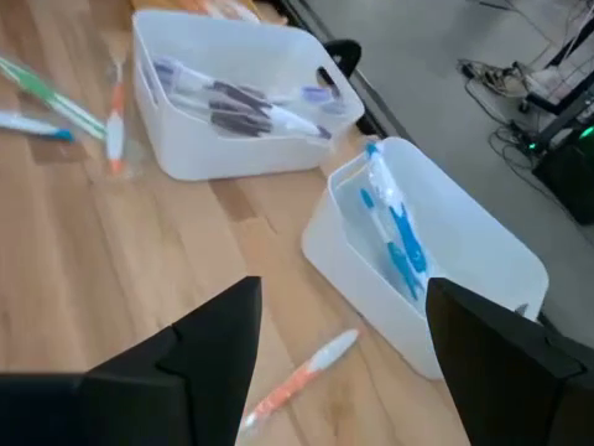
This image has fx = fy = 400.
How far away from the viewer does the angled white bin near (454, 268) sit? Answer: ~0.408 meters.
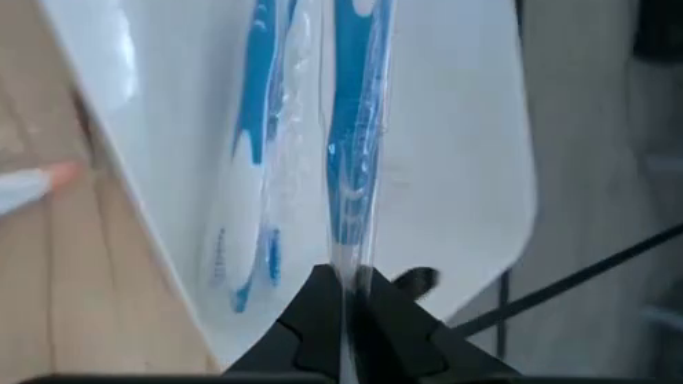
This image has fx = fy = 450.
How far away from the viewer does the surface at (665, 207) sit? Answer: ~2.796 meters.
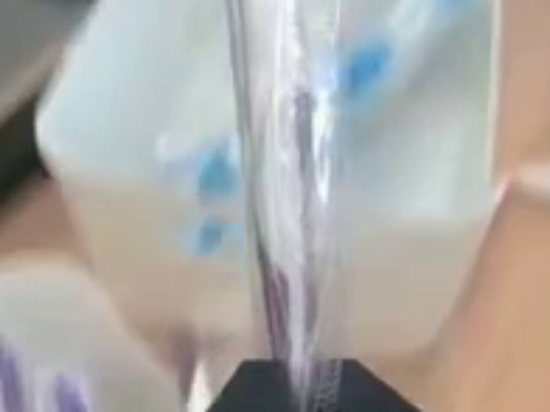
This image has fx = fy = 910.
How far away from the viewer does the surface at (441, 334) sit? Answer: ~0.316 meters.
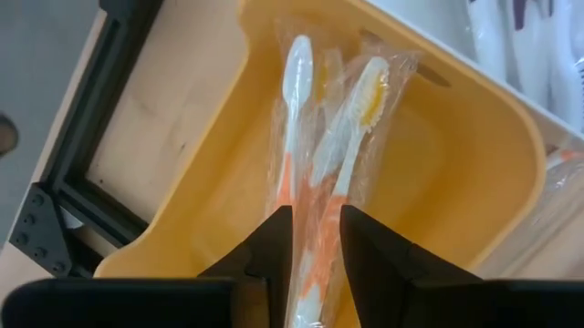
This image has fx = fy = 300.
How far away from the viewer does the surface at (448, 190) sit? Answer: ~0.173 meters.
